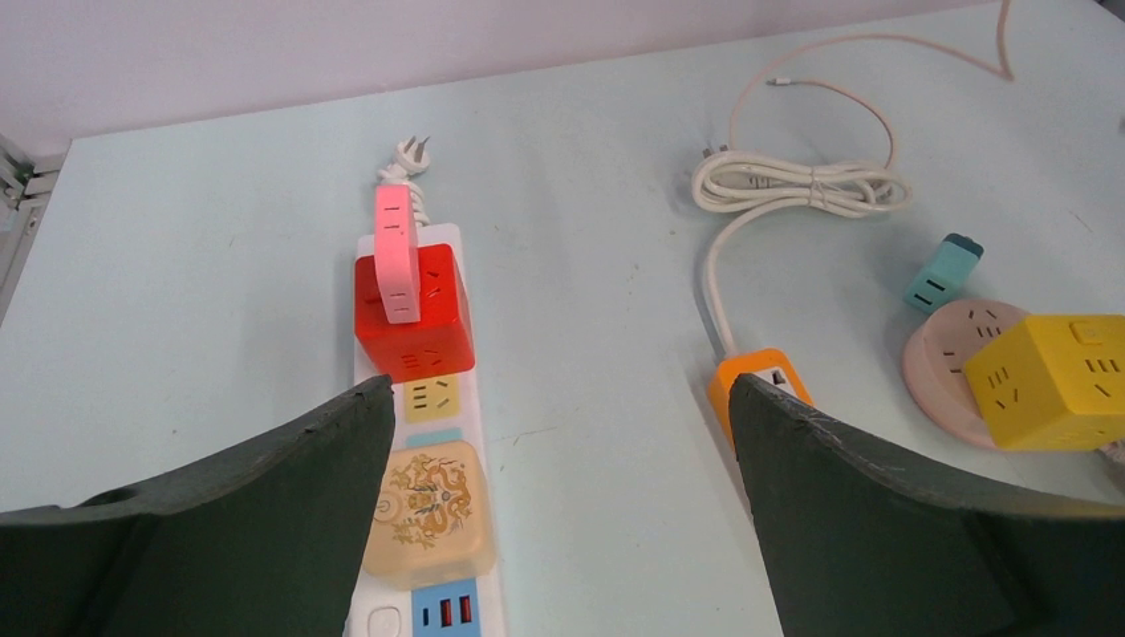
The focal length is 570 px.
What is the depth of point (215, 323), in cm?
42.7
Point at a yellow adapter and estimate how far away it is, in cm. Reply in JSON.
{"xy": [1044, 374], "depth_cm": 29.9}
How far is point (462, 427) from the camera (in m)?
0.346
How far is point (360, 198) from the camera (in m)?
0.495
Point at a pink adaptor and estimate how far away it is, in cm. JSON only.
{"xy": [970, 321], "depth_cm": 38.2}
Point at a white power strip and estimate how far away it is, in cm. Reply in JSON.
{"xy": [385, 607], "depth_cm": 29.3}
